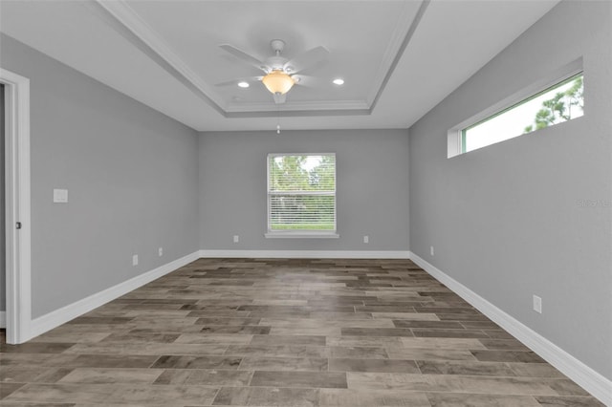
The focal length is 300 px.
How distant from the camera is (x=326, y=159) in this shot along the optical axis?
5.61 m

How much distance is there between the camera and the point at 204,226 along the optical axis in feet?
18.9

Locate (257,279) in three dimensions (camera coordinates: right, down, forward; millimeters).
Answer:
(-686, 1080, 4199)

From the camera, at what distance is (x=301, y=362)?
2.06 metres

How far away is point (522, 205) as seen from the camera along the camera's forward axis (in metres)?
2.36

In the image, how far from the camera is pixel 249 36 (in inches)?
105

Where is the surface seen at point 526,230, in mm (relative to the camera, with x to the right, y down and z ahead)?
(1727, 213, 2314)

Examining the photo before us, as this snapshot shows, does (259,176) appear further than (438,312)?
Yes

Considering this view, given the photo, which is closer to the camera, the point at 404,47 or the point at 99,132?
the point at 404,47

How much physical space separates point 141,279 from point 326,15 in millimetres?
3784

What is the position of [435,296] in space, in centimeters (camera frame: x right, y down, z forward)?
(150, 108, 342)

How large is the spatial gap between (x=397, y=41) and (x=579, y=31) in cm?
130

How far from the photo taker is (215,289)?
3773mm

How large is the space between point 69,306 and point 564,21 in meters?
4.58

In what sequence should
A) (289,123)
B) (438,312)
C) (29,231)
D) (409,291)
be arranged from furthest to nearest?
(289,123) → (409,291) → (438,312) → (29,231)

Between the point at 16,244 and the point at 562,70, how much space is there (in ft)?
13.9

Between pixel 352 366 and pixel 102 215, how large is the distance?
305cm

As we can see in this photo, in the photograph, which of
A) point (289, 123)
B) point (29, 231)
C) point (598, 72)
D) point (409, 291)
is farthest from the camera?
point (289, 123)

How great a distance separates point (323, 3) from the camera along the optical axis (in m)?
2.24

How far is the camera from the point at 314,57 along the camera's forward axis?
260cm

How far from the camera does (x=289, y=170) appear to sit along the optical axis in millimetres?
5672

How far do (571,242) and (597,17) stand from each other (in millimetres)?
1320

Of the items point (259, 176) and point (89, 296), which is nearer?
point (89, 296)
